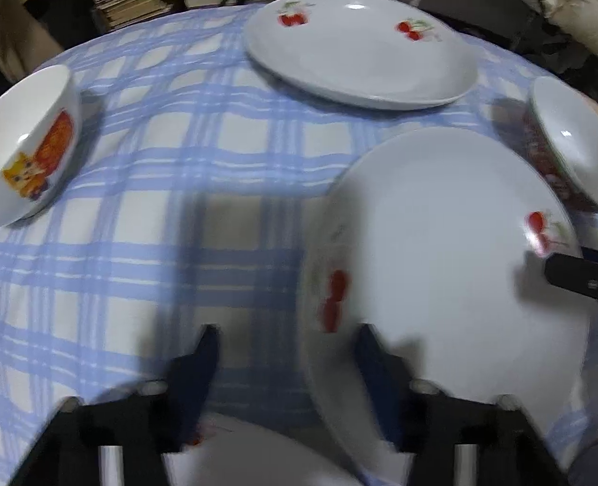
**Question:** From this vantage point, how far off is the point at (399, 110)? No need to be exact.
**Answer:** Approx. 0.18m

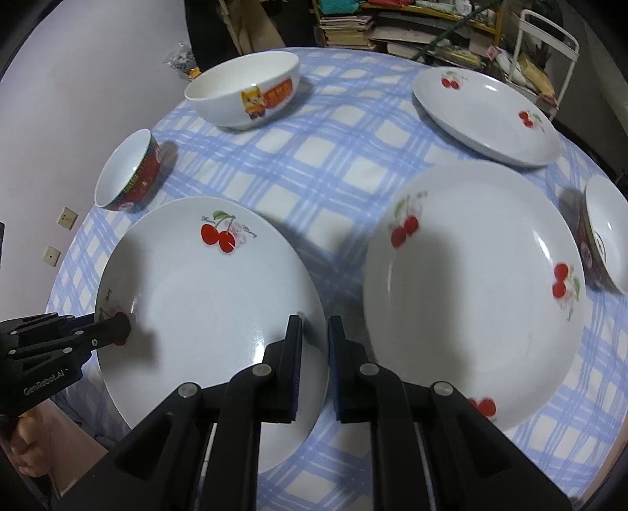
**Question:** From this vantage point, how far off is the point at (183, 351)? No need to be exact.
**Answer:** Approx. 0.14m

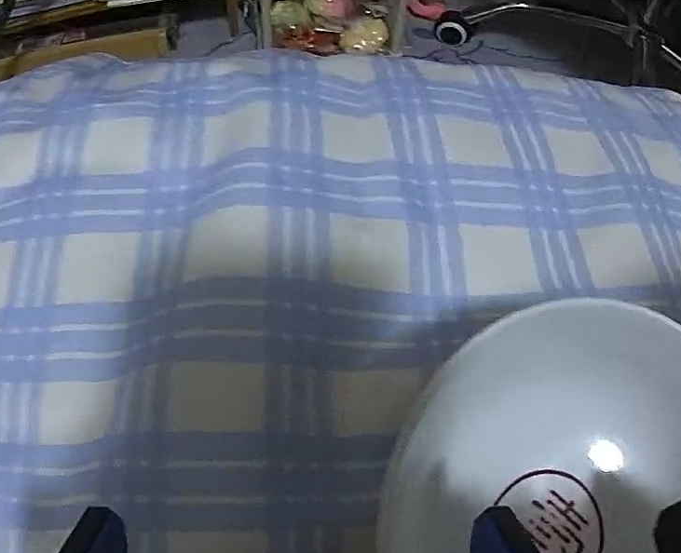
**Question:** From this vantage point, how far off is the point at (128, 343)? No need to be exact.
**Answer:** Approx. 0.18m

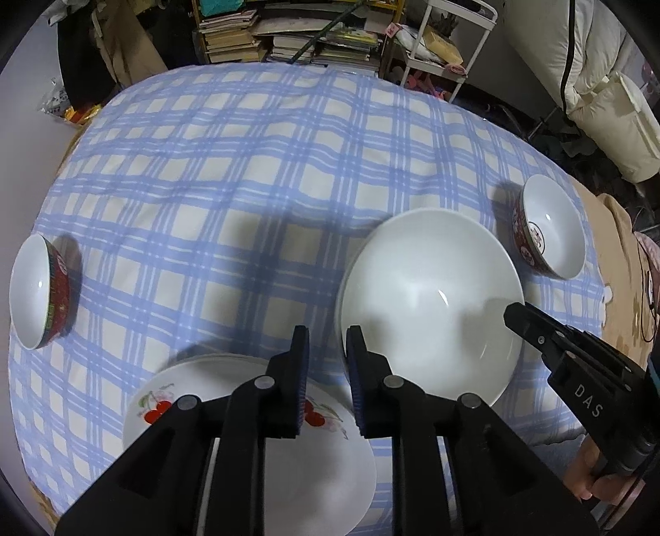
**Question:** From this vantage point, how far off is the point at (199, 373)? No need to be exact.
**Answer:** Approx. 0.14m

